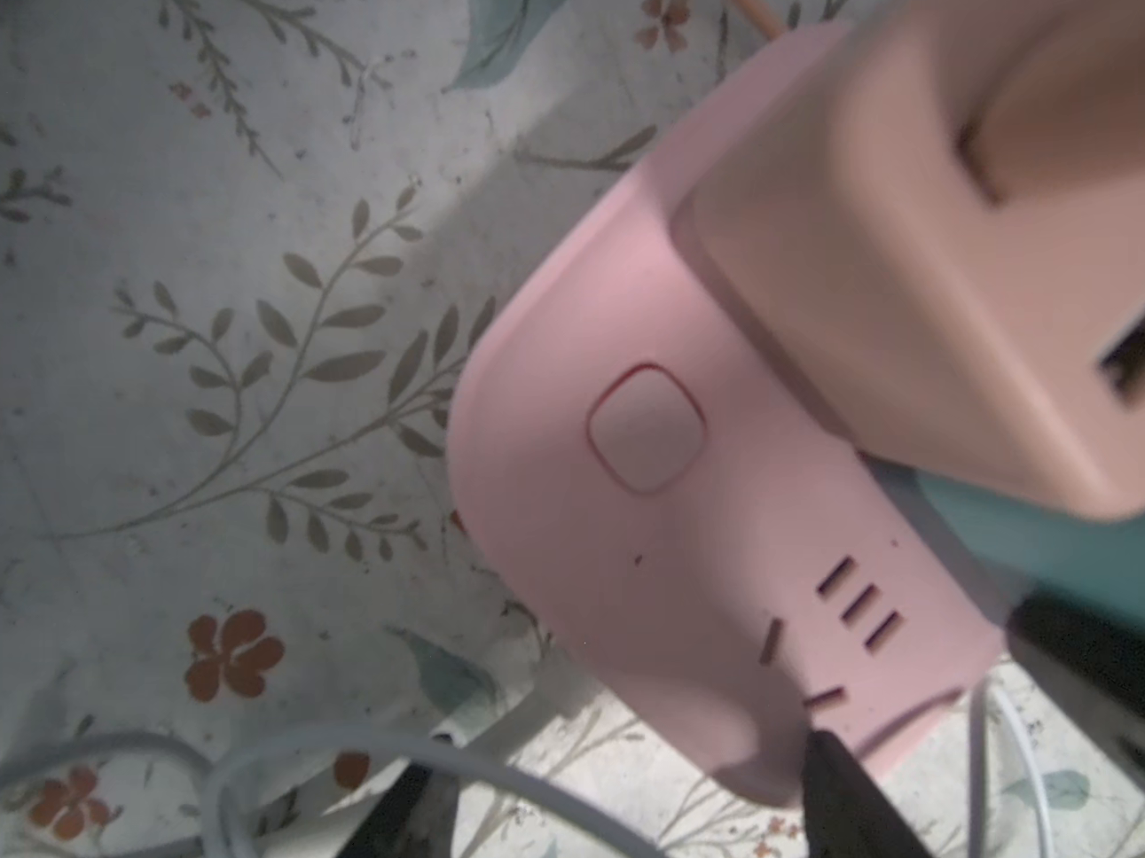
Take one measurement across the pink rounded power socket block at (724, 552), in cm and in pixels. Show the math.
True size ~ 9.5 cm
Edges: (626, 175), (789, 802)
Size in pixels = sqrt((789 - 626)**2 + (802 - 175)**2) = 648 px
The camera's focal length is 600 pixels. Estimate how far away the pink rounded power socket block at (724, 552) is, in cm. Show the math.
Depth = focal length * true size / size in pixels = 600 * 9.5 / 648 = 8.8 cm
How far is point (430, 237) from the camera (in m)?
0.106
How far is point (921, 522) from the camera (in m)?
0.095
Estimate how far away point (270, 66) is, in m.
0.098
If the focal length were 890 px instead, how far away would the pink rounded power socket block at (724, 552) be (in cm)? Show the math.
Depth = focal length * true size / size in pixels = 890 * 9.5 / 648 = 13.0 cm
